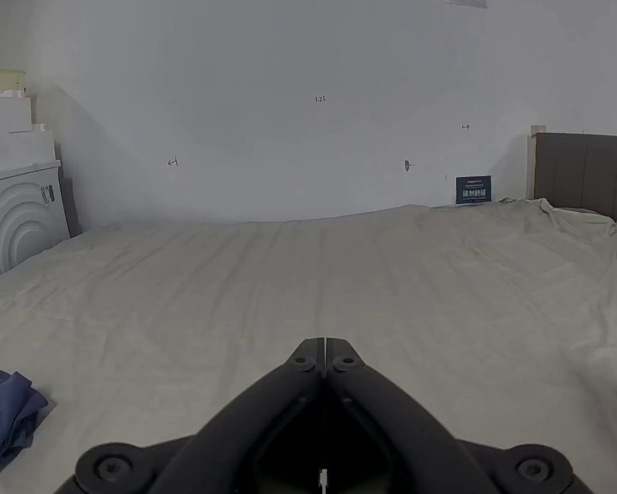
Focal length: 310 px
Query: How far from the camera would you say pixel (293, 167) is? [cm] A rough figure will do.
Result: 120 centimeters.
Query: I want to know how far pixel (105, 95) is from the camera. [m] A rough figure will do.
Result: 1.11 meters.
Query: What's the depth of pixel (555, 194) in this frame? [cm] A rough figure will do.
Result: 93 centimeters.
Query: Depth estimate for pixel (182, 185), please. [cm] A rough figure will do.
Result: 124 centimeters.
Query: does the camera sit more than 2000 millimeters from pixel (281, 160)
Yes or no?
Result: No.
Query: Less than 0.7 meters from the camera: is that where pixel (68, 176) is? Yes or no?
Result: No.
